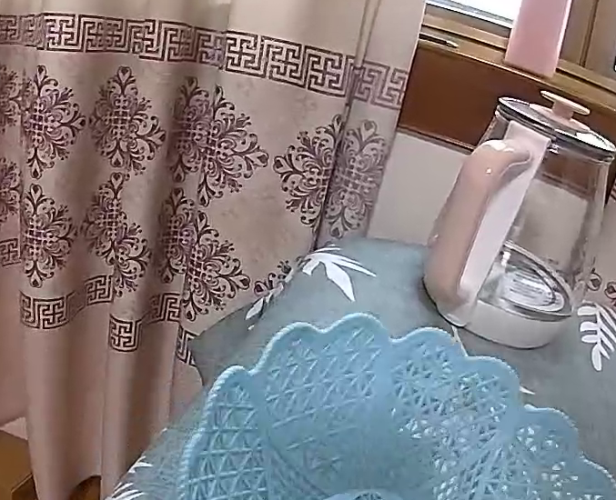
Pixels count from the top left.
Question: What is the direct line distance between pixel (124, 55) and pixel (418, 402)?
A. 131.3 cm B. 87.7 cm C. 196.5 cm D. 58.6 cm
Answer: D

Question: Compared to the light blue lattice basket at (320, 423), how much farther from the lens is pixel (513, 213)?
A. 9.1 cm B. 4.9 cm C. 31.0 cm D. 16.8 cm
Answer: D

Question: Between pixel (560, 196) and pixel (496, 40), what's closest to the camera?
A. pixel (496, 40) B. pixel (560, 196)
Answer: B

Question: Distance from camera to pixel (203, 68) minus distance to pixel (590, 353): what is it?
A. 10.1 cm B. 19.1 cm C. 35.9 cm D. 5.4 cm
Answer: B

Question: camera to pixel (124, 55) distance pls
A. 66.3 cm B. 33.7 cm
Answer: A

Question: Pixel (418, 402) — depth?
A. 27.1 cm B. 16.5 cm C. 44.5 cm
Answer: A

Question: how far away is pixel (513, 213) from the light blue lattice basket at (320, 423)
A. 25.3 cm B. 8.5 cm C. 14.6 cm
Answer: A

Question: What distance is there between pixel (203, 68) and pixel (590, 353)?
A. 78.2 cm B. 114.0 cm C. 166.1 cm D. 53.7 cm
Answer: D

